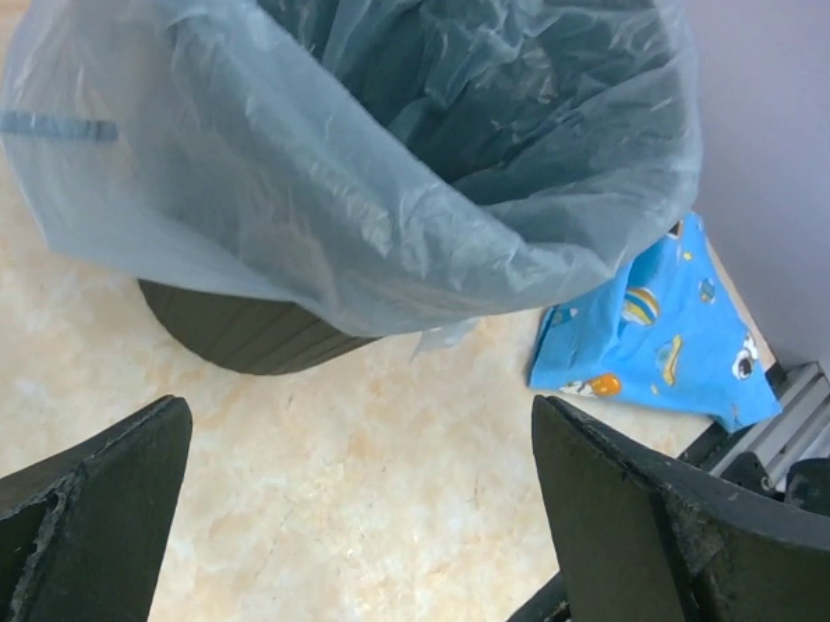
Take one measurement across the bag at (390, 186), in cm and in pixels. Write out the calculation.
Physical size ≈ 27.1 cm
Edges: (21, 186), (696, 186)
Size in pixels = 696 − 21 = 675 px
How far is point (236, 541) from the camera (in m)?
0.40
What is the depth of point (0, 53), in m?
0.42
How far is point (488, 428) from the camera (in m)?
0.51
